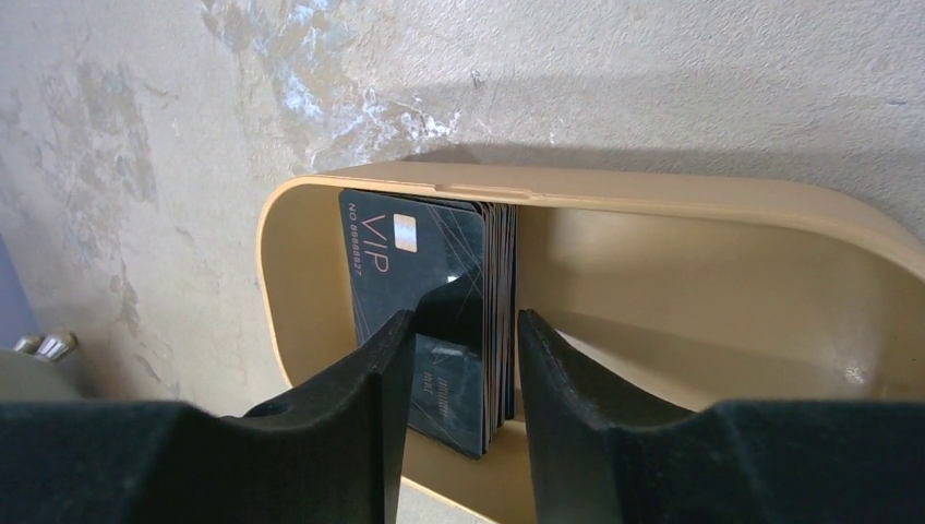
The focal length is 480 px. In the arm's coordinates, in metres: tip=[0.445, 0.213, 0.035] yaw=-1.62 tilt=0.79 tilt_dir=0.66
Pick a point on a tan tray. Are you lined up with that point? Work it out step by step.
Tan tray: at (730, 286)
Going straight down, the gripper lands at: (466, 318)
Gap right in the image ≈ 0.070 m
Gap up in the image ≈ 0.019 m
Image right, in the arm's axes = (cos(yaw), sin(yaw)) = (cos(-1.62), sin(-1.62)) = (-0.049, -0.999)
Image up, in the arm's axes = (-sin(yaw), cos(yaw)) = (0.999, -0.049)
Move = gap right * image right + gap up * image up = 0.070 * (-0.049, -0.999) + 0.019 * (0.999, -0.049) = (0.016, -0.071) m
Goal = tip + move = (0.445, 0.213) + (0.016, -0.071) = (0.461, 0.142) m
Distance to move = sqrt(0.016^2 + (-0.071)^2) = 0.073 m
Lined up (within 0.02 m)? 0.073 >= 0.02, so no
